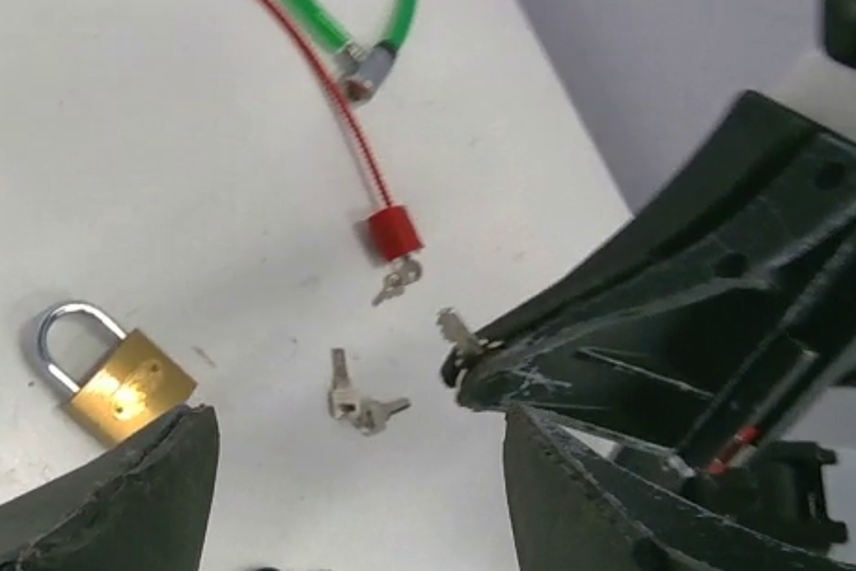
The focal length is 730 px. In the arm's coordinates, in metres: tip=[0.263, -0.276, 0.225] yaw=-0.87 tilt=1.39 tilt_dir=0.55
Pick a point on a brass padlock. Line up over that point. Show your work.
Brass padlock: pixel (114, 379)
Where the gripper would land: (38, 546)
Offset right in the picture ≈ 0.012 m
Offset up in the picture ≈ 0.068 m
Picture right, in the arm's axes = (cos(yaw), sin(yaw)) = (cos(-0.87), sin(-0.87)) = (0.645, -0.764)
Picture up, in the arm's axes = (-sin(yaw), cos(yaw)) = (0.764, 0.645)
Move = offset right × picture right + offset up × picture up = 0.012 × (0.645, -0.764) + 0.068 × (0.764, 0.645) = (0.060, 0.035) m
Goal = tip + move = (0.263, -0.276) + (0.060, 0.035) = (0.323, -0.241) m
Length of the move = √(0.060² + 0.035²) = 0.069 m
Lined up before the move (within 0.02 m)? 0.069 ≥ 0.02, so no
